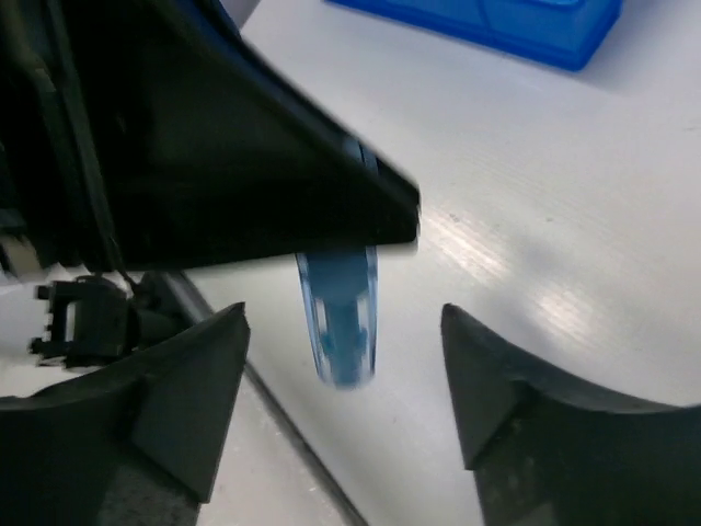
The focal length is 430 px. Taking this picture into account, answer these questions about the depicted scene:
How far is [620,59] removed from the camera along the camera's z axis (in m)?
0.334

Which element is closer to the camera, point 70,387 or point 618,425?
point 618,425

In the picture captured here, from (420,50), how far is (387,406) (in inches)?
13.53

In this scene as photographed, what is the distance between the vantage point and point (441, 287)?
0.362 m

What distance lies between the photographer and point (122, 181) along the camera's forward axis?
0.109 m

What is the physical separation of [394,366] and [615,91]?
0.281m

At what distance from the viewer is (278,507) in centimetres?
38.4

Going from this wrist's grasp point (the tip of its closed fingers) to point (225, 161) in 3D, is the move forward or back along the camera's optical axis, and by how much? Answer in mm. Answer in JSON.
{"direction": "back", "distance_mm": 36}

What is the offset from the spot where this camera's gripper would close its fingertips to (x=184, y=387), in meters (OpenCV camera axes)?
(-0.035, 0.010, -0.051)

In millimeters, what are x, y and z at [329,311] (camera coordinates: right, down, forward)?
(-10, 17, 144)

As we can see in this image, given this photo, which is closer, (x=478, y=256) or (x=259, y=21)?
(x=478, y=256)

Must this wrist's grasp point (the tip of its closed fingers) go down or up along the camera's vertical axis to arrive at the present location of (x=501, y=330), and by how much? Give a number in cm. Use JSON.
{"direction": "down", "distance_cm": 3.5}

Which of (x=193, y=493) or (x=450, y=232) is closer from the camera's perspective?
(x=193, y=493)

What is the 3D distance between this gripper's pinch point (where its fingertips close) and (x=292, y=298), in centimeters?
29.5

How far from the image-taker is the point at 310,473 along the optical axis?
37.8 cm

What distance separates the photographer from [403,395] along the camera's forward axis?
35.6 centimetres

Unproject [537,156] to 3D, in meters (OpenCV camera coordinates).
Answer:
(0.144, -0.085, 0.348)

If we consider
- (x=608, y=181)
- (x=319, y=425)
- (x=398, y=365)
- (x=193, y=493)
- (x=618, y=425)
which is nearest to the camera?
(x=618, y=425)

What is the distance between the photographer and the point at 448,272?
0.362 metres

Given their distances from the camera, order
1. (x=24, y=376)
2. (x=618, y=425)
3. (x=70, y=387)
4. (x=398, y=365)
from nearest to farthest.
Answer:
(x=618, y=425) → (x=70, y=387) → (x=398, y=365) → (x=24, y=376)

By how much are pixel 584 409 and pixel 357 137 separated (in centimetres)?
41.2

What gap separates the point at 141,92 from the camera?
104 mm

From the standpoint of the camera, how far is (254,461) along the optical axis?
40.8cm

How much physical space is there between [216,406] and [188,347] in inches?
1.01

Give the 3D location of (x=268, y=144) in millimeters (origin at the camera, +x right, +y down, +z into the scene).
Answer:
(-24, -30, 112)

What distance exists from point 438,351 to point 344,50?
0.349 metres
